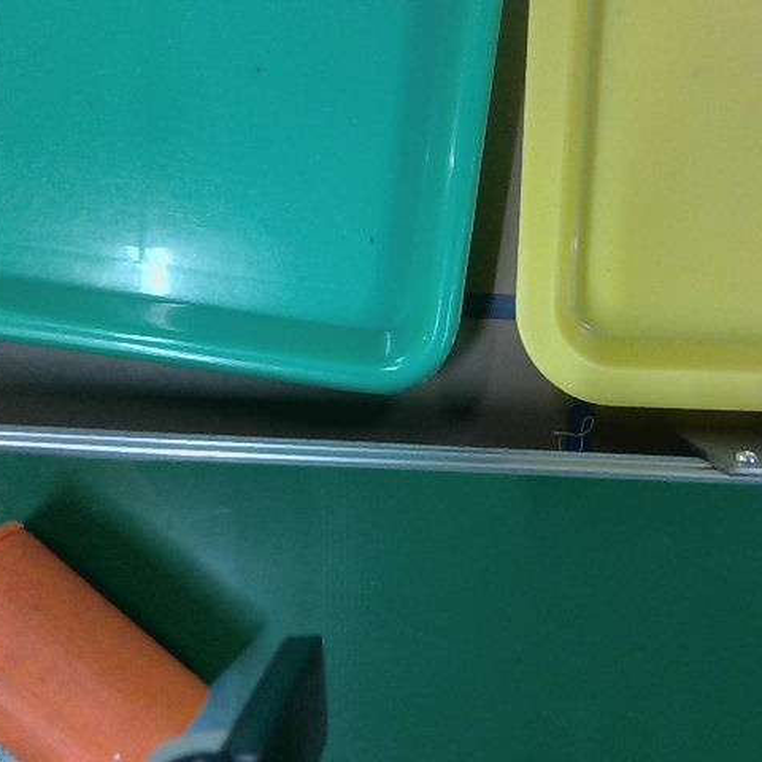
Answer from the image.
1. Check whether the green tray located at (226, 186) sits less than 32 cm away from the jaw tips. Return a boolean.
true
2. Check whether the plain orange cylinder sits less than 7 cm away from the jaw tips. Return a boolean.
false
